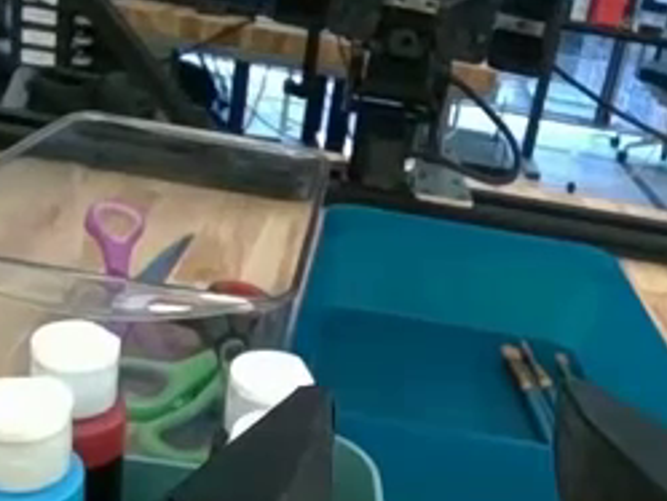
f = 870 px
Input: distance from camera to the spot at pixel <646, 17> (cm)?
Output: Roughly 447.2 centimeters
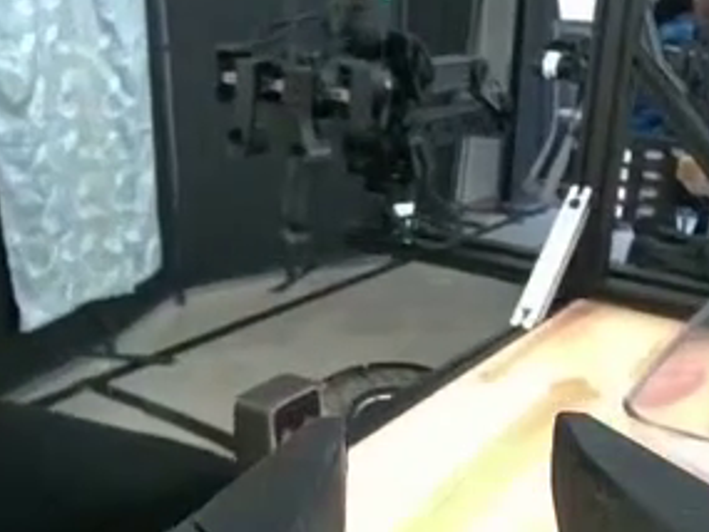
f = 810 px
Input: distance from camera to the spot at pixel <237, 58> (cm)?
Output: Roughly 76.8 centimeters
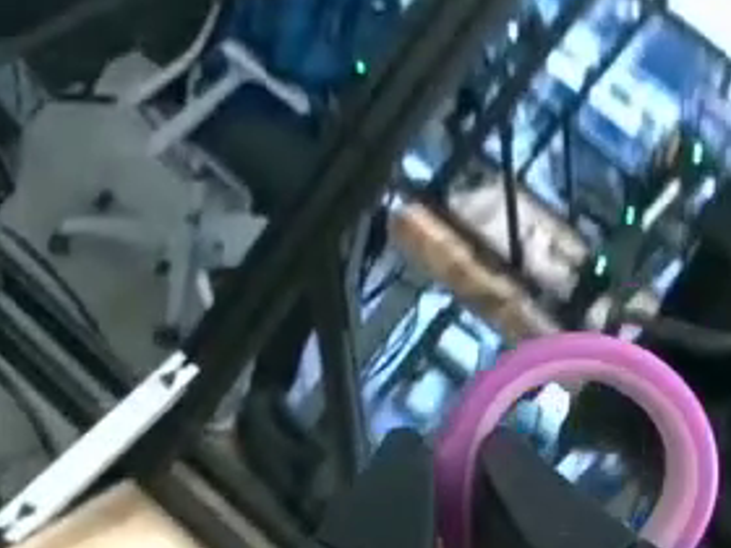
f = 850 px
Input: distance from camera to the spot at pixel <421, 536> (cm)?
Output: Roughly 7.4 centimeters
